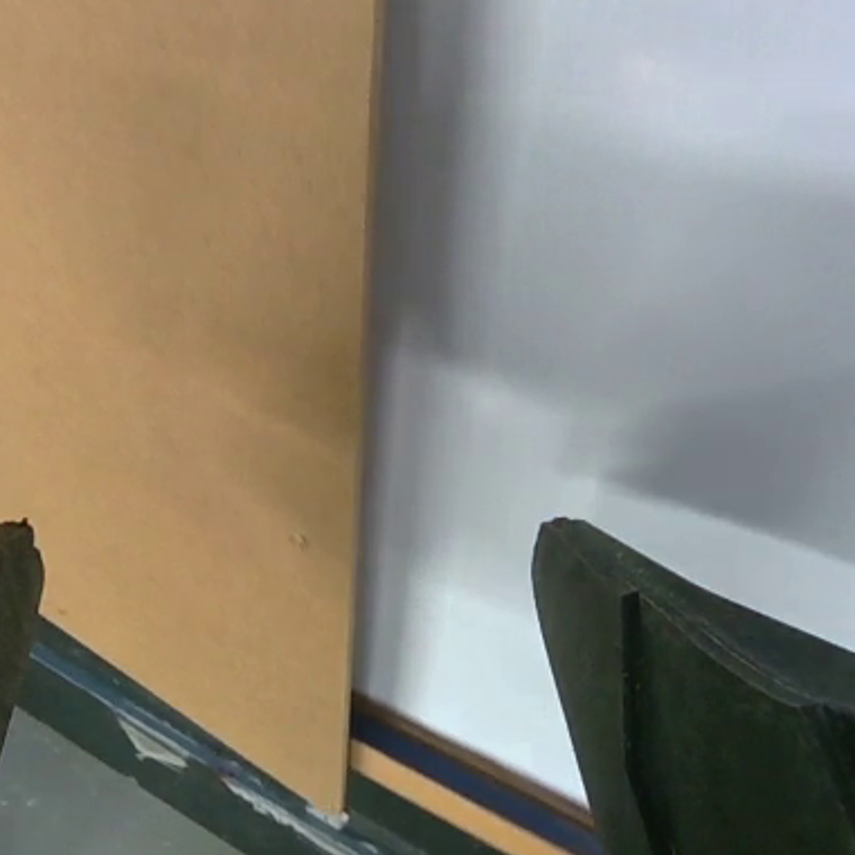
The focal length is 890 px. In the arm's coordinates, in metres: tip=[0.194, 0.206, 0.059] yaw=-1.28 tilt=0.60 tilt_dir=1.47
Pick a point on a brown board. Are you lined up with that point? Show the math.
Brown board: at (3, 158)
Going straight down, the gripper lands at: (412, 399)
Gap right in the picture ≈ -0.100 m
Gap up in the picture ≈ 0.035 m
Picture right, in the arm's axes = (cos(yaw), sin(yaw)) = (cos(-1.28), sin(-1.28)) = (0.287, -0.958)
Picture up, in the arm's axes = (-sin(yaw), cos(yaw)) = (0.958, 0.287)
Move = gap right * picture right + gap up * picture up = -0.100 * (0.287, -0.958) + 0.035 * (0.958, 0.287) = (0.005, 0.106) m
Goal = tip + move = (0.194, 0.206) + (0.005, 0.106) = (0.199, 0.312) m
Distance to move = sqrt(0.005^2 + 0.106^2) = 0.106 m
Lined up (within 0.02 m)? 0.106 >= 0.02, so no
